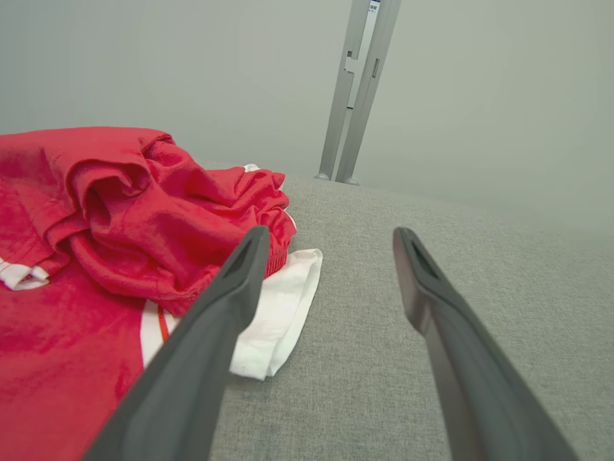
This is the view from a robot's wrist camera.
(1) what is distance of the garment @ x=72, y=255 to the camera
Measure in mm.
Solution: 197 mm, roughly.
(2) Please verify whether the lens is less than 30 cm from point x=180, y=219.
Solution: yep
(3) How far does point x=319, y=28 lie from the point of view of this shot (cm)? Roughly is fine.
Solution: Point x=319, y=28 sits about 56 cm away.
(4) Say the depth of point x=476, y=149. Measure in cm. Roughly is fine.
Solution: The depth is 68 cm.
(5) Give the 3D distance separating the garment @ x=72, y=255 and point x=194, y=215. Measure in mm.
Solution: I get 79 mm.
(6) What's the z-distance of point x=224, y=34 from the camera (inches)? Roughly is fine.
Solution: Point x=224, y=34 sits about 22 in away.
